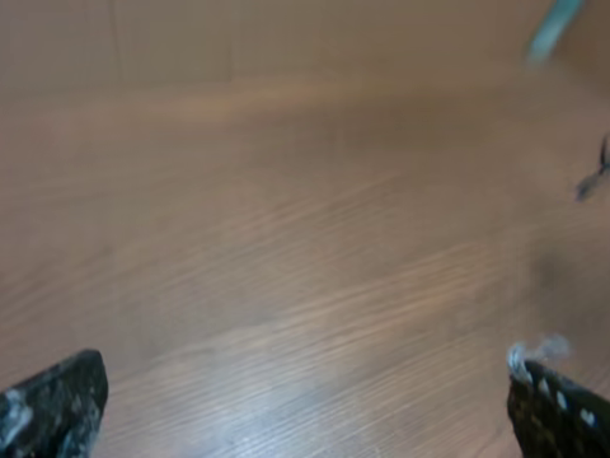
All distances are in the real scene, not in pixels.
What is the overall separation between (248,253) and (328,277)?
8.1 cm

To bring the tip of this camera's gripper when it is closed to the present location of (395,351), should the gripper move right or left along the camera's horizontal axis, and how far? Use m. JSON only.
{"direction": "right", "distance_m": 0.079}

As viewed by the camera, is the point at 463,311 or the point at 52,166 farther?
the point at 52,166

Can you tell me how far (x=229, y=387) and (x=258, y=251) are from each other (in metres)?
0.135

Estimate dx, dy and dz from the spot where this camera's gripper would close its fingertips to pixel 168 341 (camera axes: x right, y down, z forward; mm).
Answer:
(-111, 56, 238)

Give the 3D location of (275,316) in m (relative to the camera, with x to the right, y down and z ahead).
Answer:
(-0.026, 0.077, 0.365)

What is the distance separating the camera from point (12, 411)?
0.220 ft

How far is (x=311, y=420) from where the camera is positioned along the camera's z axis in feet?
1.027

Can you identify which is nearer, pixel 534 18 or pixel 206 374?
pixel 206 374

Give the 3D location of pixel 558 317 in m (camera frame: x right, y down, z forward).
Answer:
(0.264, 0.092, 0.420)

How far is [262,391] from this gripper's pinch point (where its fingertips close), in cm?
24.6

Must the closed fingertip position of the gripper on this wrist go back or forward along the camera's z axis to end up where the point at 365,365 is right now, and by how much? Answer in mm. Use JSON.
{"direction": "forward", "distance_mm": 254}

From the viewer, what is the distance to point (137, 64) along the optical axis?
20.81 inches

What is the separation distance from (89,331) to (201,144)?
0.823 ft

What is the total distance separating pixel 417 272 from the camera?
1.394 feet

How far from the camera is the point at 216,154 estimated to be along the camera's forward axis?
0.487 m

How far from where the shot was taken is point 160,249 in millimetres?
389

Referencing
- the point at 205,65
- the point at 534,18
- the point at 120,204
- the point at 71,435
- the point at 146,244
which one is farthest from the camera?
the point at 534,18

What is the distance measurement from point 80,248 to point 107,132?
0.551 ft

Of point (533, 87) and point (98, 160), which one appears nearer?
point (98, 160)

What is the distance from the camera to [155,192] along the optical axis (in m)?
0.433

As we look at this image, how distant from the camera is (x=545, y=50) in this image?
895 mm

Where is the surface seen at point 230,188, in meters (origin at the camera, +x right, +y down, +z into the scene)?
(-0.081, -0.044, 0.455)

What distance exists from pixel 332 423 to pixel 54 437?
0.880 ft

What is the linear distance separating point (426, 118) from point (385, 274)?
1.038 feet

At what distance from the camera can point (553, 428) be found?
0.077 m

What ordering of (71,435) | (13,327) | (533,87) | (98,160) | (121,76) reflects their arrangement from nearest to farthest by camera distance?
(71,435) → (13,327) → (98,160) → (121,76) → (533,87)
